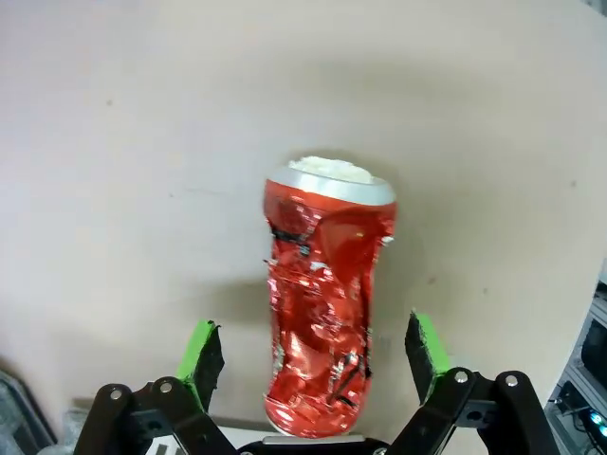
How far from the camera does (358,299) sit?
5.48 inches

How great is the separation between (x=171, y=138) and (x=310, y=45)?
8.2cm

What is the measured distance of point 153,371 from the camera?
0.202m

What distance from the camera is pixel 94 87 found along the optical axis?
15.3 centimetres

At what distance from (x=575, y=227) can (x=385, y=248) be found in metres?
0.120

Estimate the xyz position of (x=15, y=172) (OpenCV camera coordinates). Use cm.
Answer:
(-19.3, -4.1, 16.9)

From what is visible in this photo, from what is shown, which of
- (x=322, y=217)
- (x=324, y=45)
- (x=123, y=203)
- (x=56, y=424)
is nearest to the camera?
(x=322, y=217)

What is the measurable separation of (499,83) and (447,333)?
0.454 feet

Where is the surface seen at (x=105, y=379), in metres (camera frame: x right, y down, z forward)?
(-0.147, 0.107, 0.209)

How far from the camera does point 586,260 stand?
0.163m

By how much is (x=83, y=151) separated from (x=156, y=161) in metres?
0.050

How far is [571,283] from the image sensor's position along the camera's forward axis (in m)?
0.167

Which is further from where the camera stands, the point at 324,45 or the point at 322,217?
the point at 324,45

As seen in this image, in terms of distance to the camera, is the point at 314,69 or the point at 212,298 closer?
the point at 314,69

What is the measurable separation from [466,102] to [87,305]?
0.823 feet

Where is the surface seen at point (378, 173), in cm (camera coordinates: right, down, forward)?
(3.5, -2.9, 15.8)

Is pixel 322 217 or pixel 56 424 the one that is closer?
pixel 322 217

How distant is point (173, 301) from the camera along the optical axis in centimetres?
18.5

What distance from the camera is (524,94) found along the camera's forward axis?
14.1 centimetres

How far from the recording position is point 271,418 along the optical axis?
153 mm

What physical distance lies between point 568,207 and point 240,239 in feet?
0.606

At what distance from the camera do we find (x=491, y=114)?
0.146 meters

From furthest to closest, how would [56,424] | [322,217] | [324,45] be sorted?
[56,424], [324,45], [322,217]
